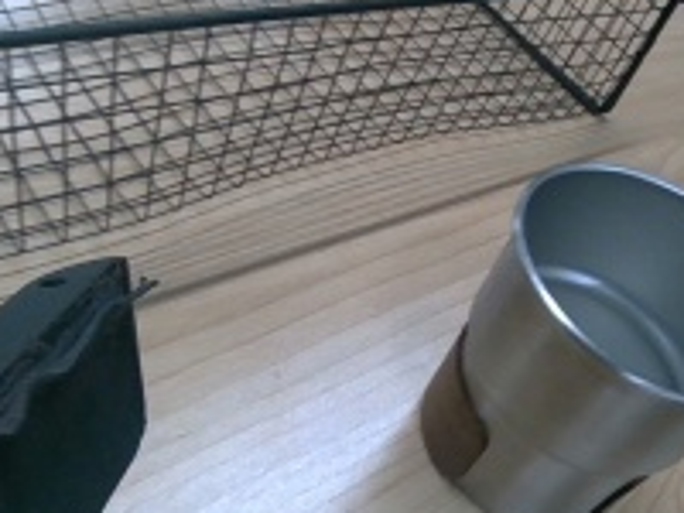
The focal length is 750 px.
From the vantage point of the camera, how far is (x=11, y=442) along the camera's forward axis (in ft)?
0.23

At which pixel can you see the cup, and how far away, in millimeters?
(589, 347), 156 millimeters

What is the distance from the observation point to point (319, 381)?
0.771ft

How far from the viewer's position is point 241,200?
281mm

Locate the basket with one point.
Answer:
(172, 107)

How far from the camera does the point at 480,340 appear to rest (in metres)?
0.19

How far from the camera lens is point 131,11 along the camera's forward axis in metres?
0.34

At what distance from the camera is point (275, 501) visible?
0.20 metres

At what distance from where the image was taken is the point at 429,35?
397 mm

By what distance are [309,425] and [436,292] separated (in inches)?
3.04

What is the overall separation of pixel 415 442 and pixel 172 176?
0.13 m

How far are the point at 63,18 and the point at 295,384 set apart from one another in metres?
0.20

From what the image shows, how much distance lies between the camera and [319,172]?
0.993 feet

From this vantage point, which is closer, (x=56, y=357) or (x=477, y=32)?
(x=56, y=357)

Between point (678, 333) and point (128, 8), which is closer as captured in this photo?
point (678, 333)

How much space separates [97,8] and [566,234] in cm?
23.2

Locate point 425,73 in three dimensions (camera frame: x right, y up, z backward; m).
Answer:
(0.042, 0.090, -0.371)

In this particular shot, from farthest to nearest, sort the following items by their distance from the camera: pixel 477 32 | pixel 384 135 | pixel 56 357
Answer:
pixel 477 32 > pixel 384 135 > pixel 56 357

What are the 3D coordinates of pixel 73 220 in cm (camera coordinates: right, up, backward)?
(-9.0, 1.2, -25.5)
